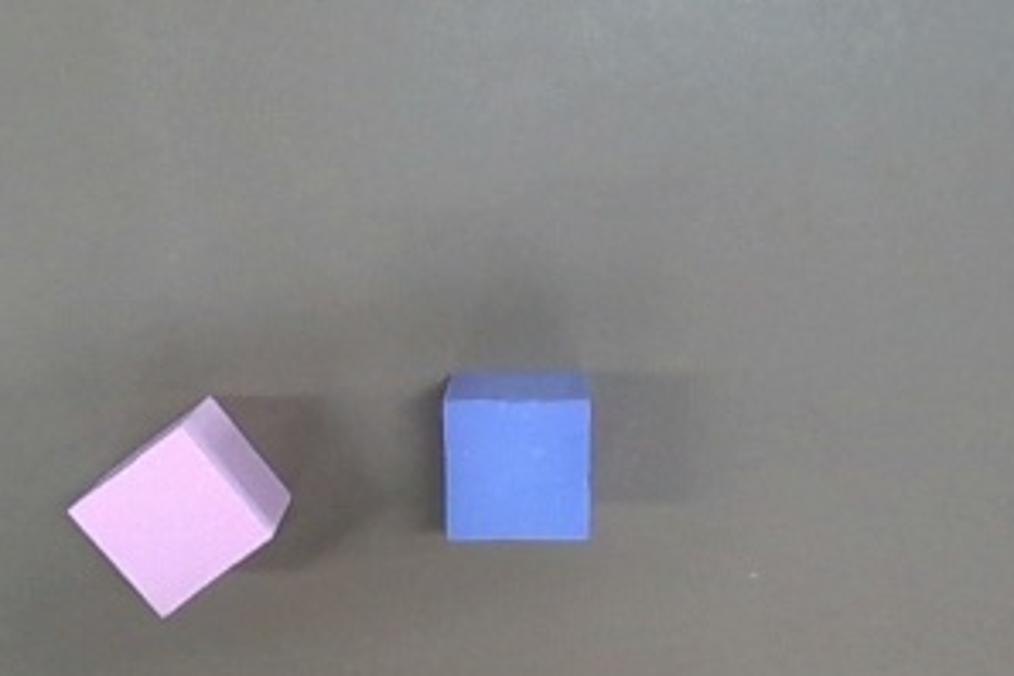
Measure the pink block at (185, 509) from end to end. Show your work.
Physical size ≈ 7.3 cm
Edges: (115, 566), (253, 455)
Size in pixels = √((253 − 115)² + (566 − 455)²) = 177 px
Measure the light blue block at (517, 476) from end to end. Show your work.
Physical size ≈ 7.0 cm
Edges: (517, 373), (517, 537)
Size in pixels = 537 − 373 = 164 px
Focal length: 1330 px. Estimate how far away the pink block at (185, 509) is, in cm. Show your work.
Distance = focal length × physical size / size in pixels = 1330 × 7.3 / 177 = 54.9 cm
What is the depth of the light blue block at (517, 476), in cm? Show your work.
Distance = focal length × physical size / size in pixels = 1330 × 7.0 / 164 = 56.8 cm
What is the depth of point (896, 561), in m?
0.620
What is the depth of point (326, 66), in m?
0.559
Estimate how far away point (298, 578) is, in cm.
61.4
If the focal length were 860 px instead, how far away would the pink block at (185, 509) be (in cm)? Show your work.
Distance = focal length × physical size / size in pixels = 860 × 7.3 / 177 = 35.5 cm
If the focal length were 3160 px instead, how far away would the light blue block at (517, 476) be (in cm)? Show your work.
Distance = focal length × physical size / size in pixels = 3160 × 7.0 / 164 = 134.9 cm
